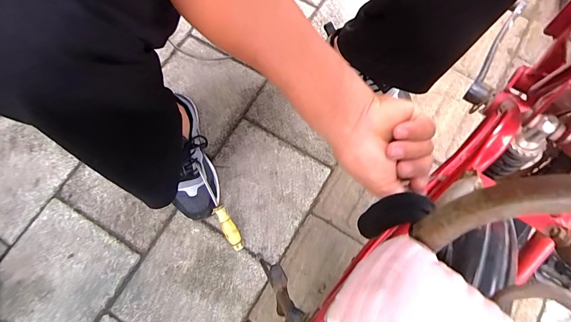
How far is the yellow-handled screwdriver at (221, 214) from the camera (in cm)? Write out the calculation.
Edges: (201, 172), (240, 250)
Actual size parallel to the image plane: about 18.3 cm
Apparent size = sqrt((240 - 201)^2 + (250 - 172)^2) = 87 px
Focal length: about 310 px
Distance = focal length * actual size / apparent size = 310 * 18.3 / 87 = 65.2 cm
